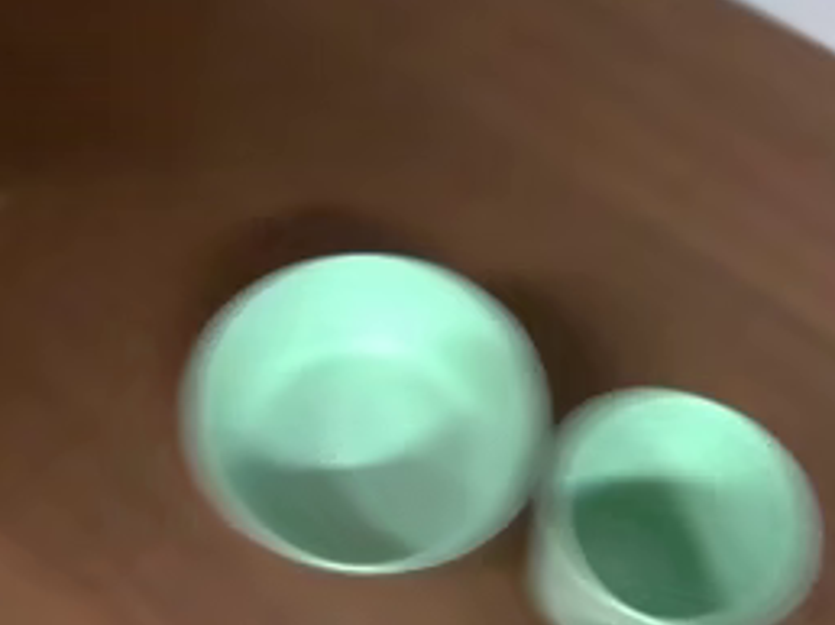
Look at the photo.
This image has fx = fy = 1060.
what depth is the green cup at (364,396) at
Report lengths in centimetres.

42 cm

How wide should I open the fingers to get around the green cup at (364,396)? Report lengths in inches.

5 in

